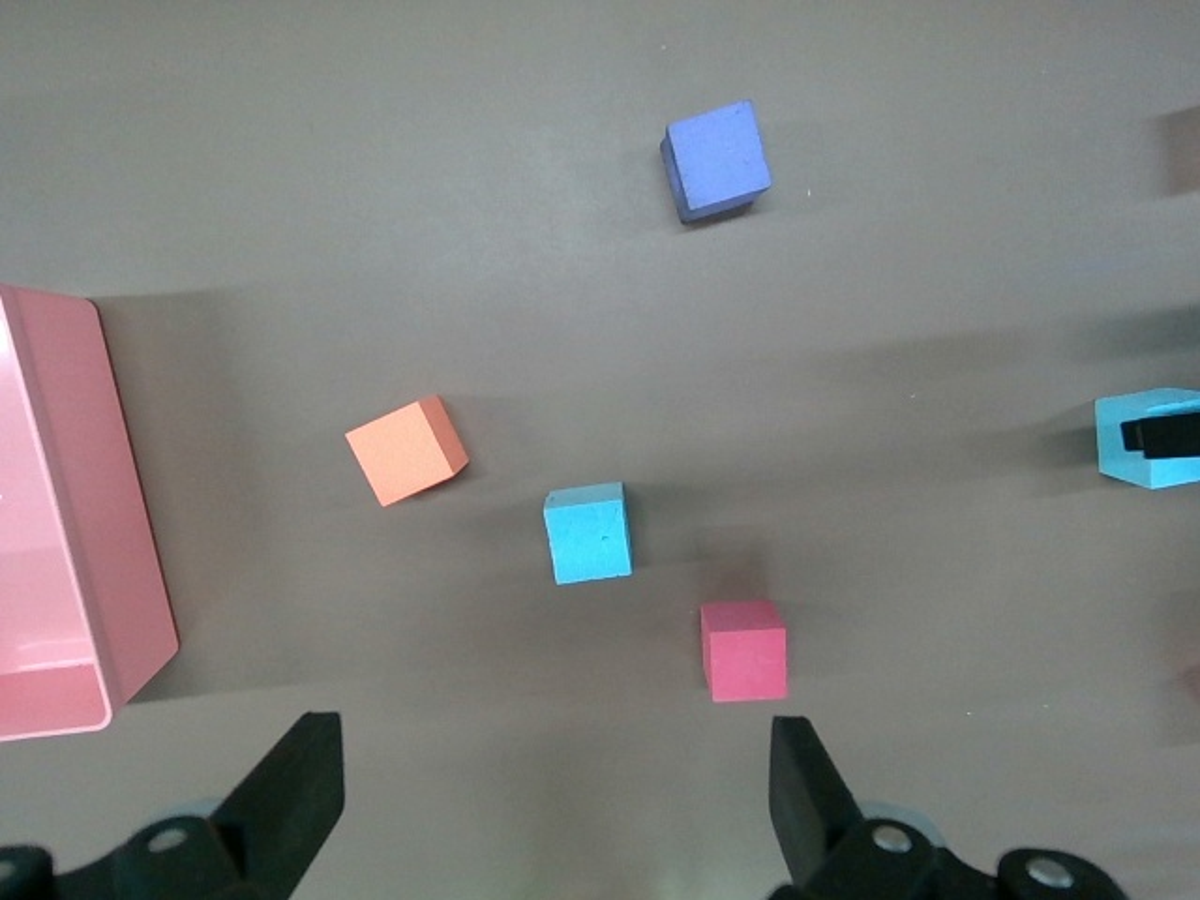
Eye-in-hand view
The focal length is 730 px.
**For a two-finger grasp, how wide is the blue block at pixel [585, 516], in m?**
0.056 m.

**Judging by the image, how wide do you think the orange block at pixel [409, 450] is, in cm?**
7.2 cm.

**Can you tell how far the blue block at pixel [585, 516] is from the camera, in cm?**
52.8 cm.

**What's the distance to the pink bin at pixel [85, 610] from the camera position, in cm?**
50.7 cm.

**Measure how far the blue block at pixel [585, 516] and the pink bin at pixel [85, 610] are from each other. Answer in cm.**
35.9 cm.

